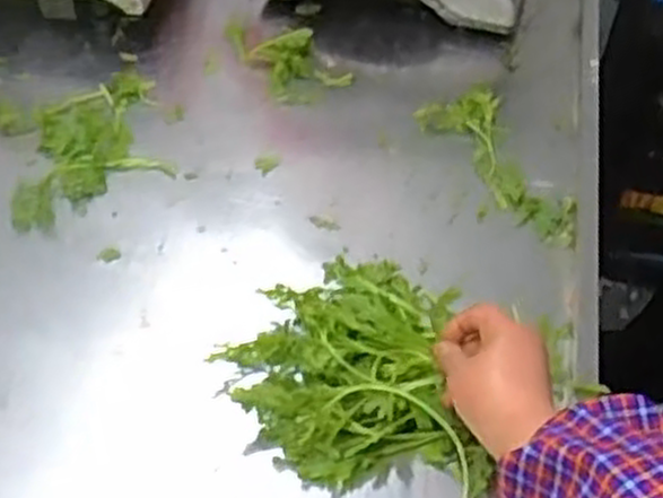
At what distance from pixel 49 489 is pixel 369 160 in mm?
417

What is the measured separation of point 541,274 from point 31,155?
0.486m

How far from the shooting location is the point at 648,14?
1608mm

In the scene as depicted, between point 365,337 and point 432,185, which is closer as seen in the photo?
point 365,337

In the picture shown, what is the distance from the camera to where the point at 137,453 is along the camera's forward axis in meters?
0.651

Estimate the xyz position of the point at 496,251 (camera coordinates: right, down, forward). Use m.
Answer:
(0.145, 0.002, 0.788)

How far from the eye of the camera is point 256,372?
687 millimetres

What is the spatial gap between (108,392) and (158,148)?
290 mm

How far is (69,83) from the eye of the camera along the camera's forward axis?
0.960 m

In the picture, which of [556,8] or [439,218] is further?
[556,8]

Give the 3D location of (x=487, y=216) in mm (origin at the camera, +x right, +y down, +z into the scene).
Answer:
(142, -29, 819)

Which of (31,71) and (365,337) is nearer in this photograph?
(365,337)

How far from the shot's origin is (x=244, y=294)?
750 mm

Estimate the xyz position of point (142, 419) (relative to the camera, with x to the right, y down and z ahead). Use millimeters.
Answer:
(-138, 126, 669)

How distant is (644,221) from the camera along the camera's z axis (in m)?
1.794

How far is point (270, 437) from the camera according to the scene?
0.655 meters

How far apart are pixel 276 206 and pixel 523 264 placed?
227mm

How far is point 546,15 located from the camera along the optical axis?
1.090 meters

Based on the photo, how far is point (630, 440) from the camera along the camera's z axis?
1.504 feet

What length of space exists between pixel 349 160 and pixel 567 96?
0.853 ft

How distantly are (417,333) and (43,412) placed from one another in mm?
280

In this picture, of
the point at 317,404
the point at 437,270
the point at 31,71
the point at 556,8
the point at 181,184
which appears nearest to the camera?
the point at 317,404

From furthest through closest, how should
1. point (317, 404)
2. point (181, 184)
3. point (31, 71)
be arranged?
point (31, 71), point (181, 184), point (317, 404)
